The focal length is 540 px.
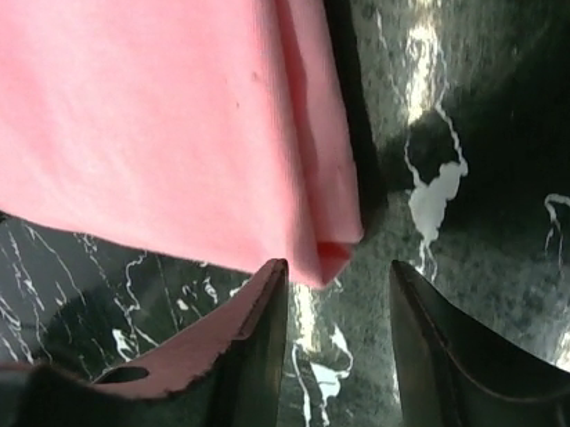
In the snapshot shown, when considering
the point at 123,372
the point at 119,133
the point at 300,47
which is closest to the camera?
the point at 123,372

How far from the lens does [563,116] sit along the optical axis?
0.363 feet

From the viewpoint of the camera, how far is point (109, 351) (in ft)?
1.16

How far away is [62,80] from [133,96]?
0.101 feet

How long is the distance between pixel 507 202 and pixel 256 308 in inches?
2.69

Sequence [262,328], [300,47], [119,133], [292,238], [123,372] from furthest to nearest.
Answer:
1. [119,133]
2. [292,238]
3. [300,47]
4. [262,328]
5. [123,372]

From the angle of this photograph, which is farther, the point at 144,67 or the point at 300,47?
the point at 144,67

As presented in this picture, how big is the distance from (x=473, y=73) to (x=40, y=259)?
0.30m

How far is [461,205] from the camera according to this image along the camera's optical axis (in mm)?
139

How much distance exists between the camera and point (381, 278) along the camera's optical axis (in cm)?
17.2

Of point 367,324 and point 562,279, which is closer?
point 562,279

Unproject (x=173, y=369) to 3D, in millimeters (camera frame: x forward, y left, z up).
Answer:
(78, 15, -22)

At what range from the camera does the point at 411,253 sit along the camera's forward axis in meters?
0.16

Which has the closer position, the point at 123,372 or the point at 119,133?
the point at 123,372

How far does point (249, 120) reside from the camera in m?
0.14

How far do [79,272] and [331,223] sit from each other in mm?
209

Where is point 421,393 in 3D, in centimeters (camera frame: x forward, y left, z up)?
(9.2, -2.3, -3.1)

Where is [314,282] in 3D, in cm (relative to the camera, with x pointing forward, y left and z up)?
(15.7, -0.9, -2.0)

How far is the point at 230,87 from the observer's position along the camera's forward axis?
0.14m

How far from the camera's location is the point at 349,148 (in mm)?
142

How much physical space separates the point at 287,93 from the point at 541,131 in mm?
60

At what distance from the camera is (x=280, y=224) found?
0.15m

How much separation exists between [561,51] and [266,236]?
9.0 cm
